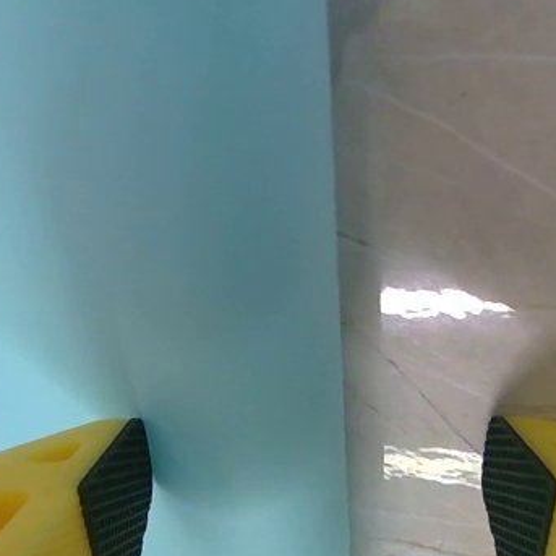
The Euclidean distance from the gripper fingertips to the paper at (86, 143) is 5 cm.
